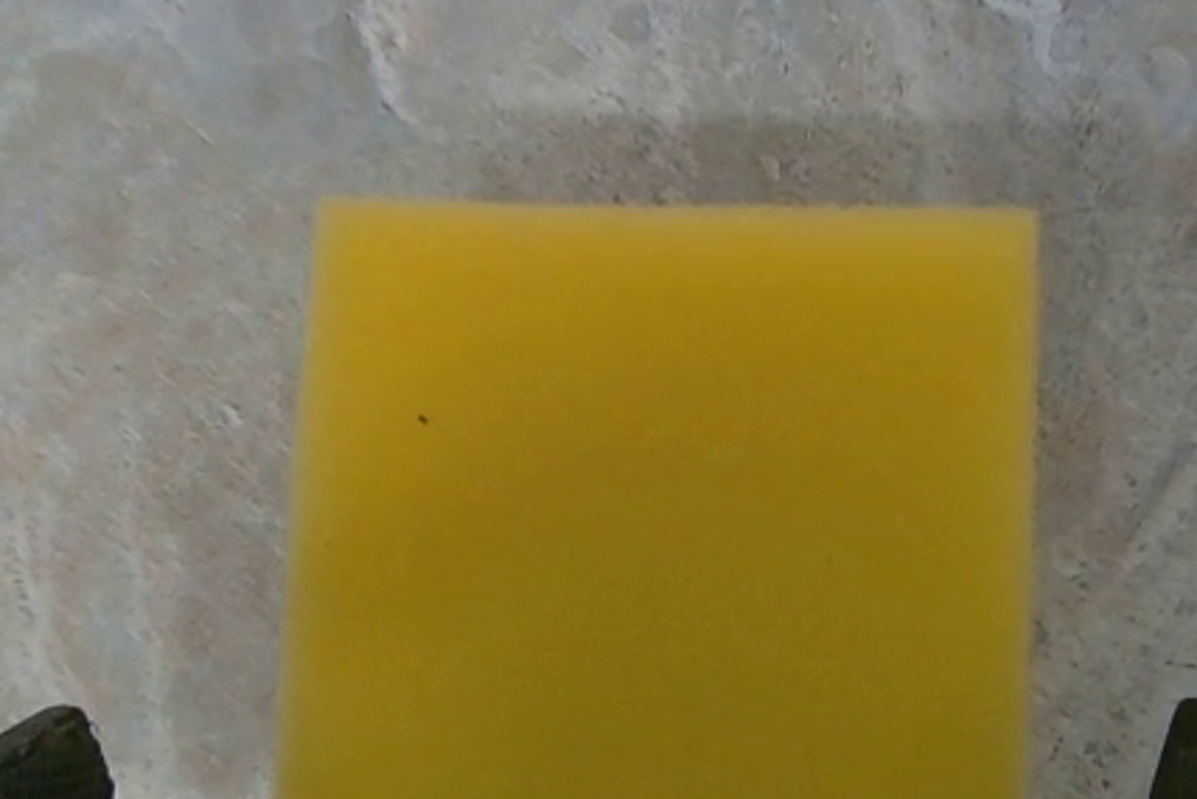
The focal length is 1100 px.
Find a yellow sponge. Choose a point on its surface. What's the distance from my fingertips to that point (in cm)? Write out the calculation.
Where the fingertips would meet: at (631, 766), depth: about 9.5 cm
Yellow sponge: at (654, 618), depth: about 9.9 cm
Ahead = object depth - fingertip depth = 9.9 - 9.5 = 0.4 cm
Right of the fingertips: about 0.2 cm
Down from the fingertips: about -1.2 cm
Straight-line distance = sqrt(ahead^2 + right^2 + down^2) = sqrt(0.4^2 + 0.2^2 + (-1.2)^2) = 1.3 cm
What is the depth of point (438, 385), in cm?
10.4
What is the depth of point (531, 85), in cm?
13.8
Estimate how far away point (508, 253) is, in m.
0.105
